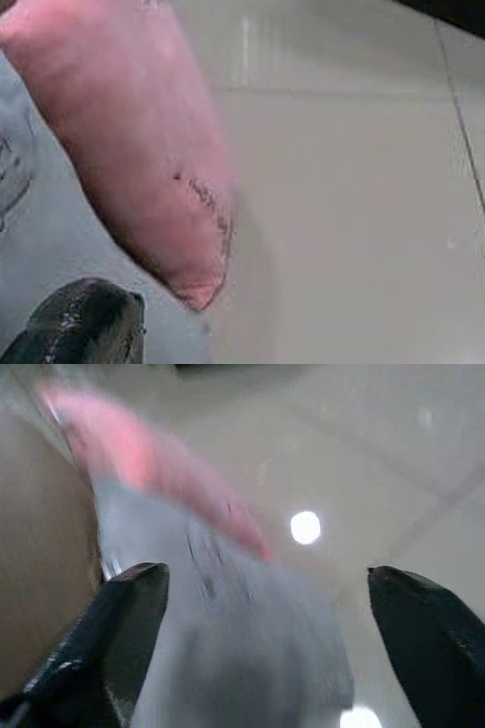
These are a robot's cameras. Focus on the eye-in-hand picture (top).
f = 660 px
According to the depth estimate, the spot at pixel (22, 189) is 0.440 metres from the camera.
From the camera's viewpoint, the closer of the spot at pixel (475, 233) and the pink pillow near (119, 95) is the pink pillow near (119, 95).
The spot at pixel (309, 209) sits 0.825 metres from the camera.
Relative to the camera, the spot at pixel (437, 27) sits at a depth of 1.126 metres.
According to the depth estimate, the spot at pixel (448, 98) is 0.975 metres from the camera.
